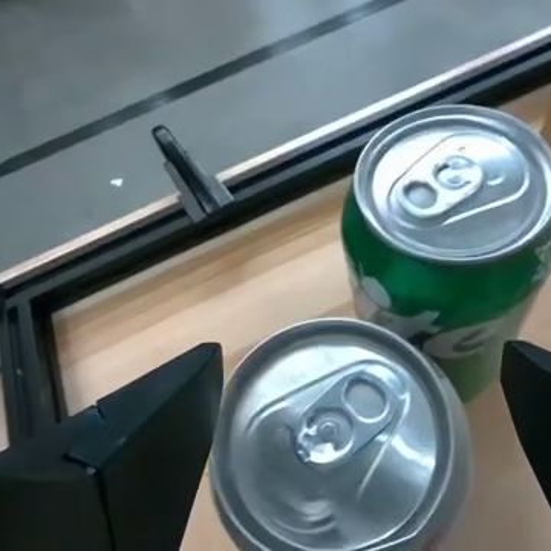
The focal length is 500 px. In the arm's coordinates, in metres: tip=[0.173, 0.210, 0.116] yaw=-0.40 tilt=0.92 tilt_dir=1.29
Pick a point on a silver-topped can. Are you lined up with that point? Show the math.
Silver-topped can: at (334, 436)
Going straight down, the gripper lands at: (369, 375)
Error right in the picture ≈ -0.008 m
Error up in the picture ≈ -0.013 m
Picture right, in the arm's axes = (cos(yaw), sin(yaw)) = (cos(-0.40), sin(-0.40)) = (0.921, -0.389)
Picture up, in the arm's axes = (-sin(yaw), cos(yaw)) = (0.389, 0.921)
Move = error right * picture right + error up * picture up = -0.008 * (0.921, -0.389) + (-0.013) * (0.389, 0.921) = (-0.012, -0.009) m
Goal = tip + move = (0.173, 0.210) + (-0.012, -0.009) = (0.161, 0.201) m
Distance to move = sqrt((-0.012)^2 + (-0.009)^2) = 0.015 m
Lined up (within 0.02 m)? 0.015 < 0.02, so yes
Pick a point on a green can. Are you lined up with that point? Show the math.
Green can: at (459, 230)
Going straight down, the gripper lands at: (369, 375)
Error right in the picture ≈ 0.025 m
Error up in the picture ≈ 0.033 m
Picture right, in the arm's axes = (cos(yaw), sin(yaw)) = (cos(-0.40), sin(-0.40)) = (0.921, -0.389)
Picture up, in the arm's axes = (-sin(yaw), cos(yaw)) = (0.389, 0.921)
Move = error right * picture right + error up * picture up = 0.025 * (0.921, -0.389) + 0.033 * (0.389, 0.921) = (0.036, 0.021) m
Goal = tip + move = (0.173, 0.210) + (0.036, 0.021) = (0.209, 0.231) m
Distance to move = sqrt(0.036^2 + 0.021^2) = 0.042 m
Lined up (within 0.02 m)? 0.042 >= 0.02, so no
